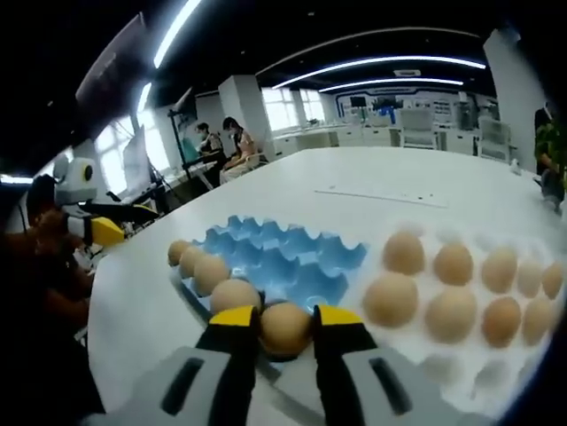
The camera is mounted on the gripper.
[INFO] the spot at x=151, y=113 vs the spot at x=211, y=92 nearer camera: spot at x=151, y=113
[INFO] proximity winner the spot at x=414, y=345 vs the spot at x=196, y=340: spot at x=414, y=345
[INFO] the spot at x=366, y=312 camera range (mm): 109
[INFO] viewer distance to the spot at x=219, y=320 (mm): 80
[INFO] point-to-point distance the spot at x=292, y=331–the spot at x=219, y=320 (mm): 43
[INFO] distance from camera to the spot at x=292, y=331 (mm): 96
